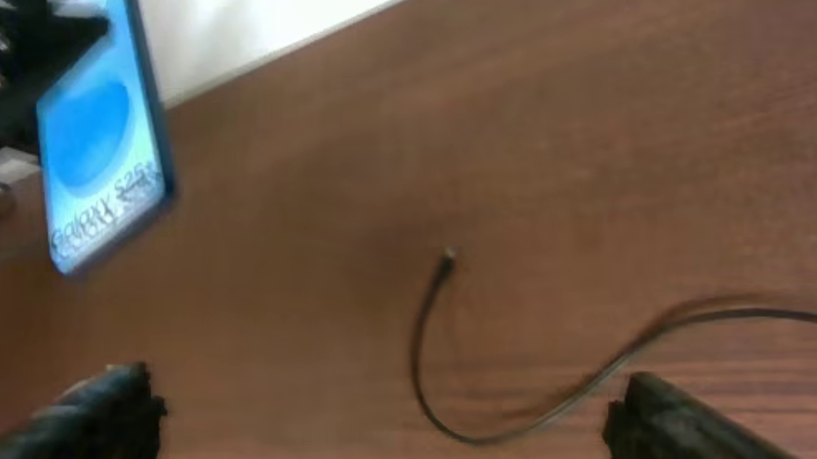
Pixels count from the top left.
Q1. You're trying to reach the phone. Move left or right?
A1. left

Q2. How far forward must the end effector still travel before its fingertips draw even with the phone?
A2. 0.154 meters

